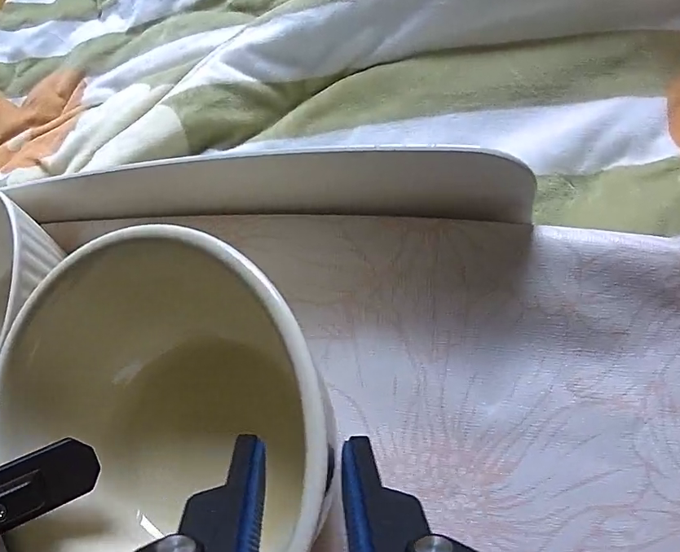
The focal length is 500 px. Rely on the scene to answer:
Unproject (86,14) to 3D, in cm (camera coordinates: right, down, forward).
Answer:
(-35.8, -39.7, 59.3)

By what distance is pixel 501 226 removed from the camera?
14.2 centimetres

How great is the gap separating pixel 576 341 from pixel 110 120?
0.492 metres

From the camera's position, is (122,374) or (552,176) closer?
(122,374)

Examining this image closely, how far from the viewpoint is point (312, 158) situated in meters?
0.142

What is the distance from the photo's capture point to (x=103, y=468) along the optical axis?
0.445 feet

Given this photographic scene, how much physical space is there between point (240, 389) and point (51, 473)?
61mm

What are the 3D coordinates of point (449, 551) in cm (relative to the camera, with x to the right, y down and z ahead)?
(1.8, 4.3, 6.9)

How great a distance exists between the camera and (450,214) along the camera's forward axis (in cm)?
14.8

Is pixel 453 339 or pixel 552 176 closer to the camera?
pixel 453 339

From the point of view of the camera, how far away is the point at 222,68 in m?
0.406

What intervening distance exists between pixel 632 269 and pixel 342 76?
1.052ft

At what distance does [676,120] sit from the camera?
12.14 inches

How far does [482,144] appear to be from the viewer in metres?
0.348

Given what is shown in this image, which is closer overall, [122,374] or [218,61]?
[122,374]

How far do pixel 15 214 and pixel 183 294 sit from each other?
0.082 m

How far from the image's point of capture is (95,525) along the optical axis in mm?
125
